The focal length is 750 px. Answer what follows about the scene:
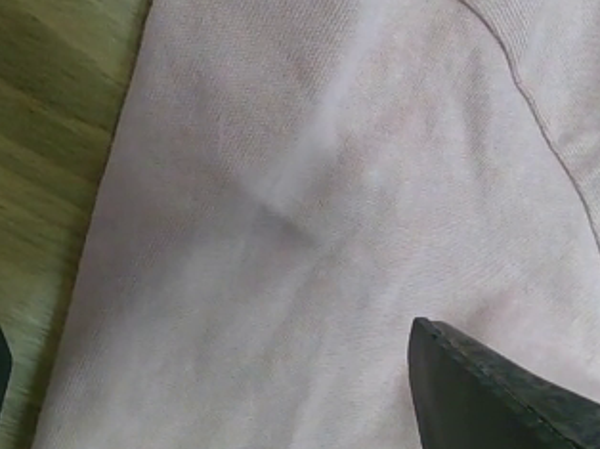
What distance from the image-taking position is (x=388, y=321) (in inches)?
7.32

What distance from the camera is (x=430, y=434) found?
14.0cm

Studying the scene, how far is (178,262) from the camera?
15.6cm

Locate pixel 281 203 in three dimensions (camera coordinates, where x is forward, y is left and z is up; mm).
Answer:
(160, 4, 4)

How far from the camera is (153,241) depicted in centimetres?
15.1

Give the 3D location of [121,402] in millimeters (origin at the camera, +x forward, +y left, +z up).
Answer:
(164, 40, -40)

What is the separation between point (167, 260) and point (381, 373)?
0.069 m

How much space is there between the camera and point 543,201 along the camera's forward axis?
0.190 m

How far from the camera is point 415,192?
17.3 centimetres

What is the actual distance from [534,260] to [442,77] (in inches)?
2.38

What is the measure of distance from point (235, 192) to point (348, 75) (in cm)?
3.3

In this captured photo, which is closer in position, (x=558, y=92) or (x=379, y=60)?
(x=379, y=60)

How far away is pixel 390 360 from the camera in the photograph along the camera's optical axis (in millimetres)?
192

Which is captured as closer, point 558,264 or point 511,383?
point 511,383

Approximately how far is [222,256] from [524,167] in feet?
0.250

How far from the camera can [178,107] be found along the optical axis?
142 millimetres

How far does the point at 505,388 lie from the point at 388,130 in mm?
72

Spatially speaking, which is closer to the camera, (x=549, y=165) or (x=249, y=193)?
(x=249, y=193)

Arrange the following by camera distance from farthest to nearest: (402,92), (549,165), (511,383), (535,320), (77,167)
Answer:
(535,320)
(549,165)
(402,92)
(77,167)
(511,383)

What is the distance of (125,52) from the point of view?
135mm

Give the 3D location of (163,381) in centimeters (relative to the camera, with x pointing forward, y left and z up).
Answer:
(16.6, 3.1, -3.6)

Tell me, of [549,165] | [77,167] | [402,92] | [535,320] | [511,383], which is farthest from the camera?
[535,320]

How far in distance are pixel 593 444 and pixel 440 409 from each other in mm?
48
